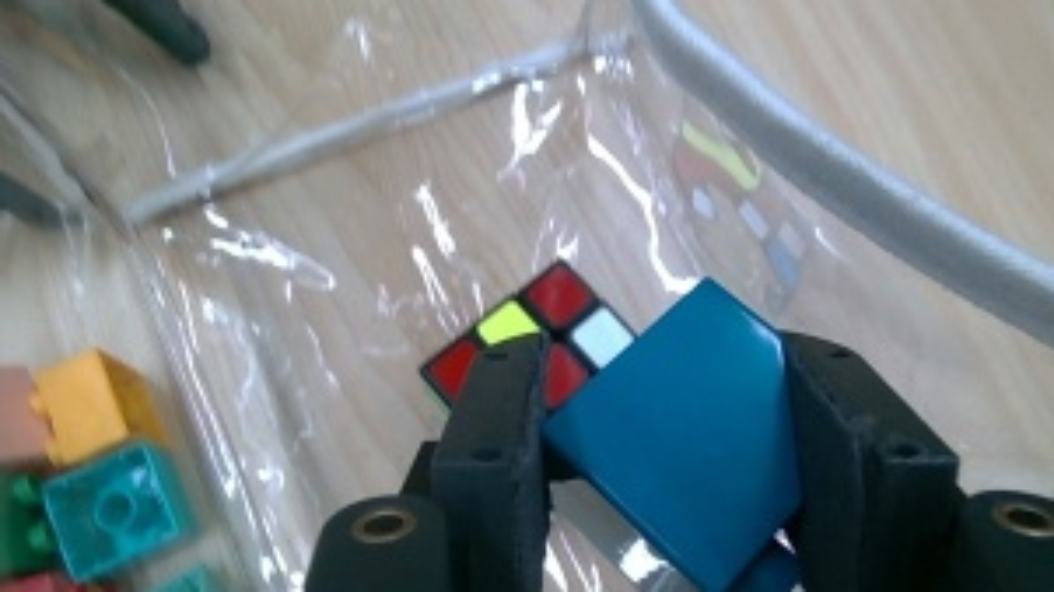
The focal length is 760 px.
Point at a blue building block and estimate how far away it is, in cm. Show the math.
Pixel: (117, 506)
Edge pixels: (94, 460), (138, 559)
Span in pixels = √((138 - 94)² + (559 - 460)²) = 108 px
Real span ≈ 3.4 cm
Depth = focal length · real span / span in pixels = 760 · 3.4 / 108 = 23.9 cm
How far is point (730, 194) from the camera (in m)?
0.310
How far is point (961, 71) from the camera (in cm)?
34.4
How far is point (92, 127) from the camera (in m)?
0.289
